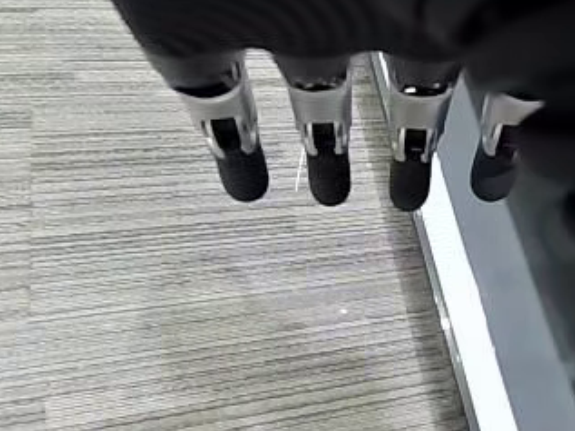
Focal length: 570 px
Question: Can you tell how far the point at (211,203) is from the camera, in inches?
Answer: 28.3 inches.

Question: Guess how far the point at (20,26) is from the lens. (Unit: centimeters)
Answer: 84.0 centimeters.

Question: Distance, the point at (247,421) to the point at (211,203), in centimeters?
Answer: 26.2 centimeters.

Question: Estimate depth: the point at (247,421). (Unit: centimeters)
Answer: 59.9 centimeters.

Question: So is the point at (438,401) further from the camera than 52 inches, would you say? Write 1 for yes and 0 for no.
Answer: 0

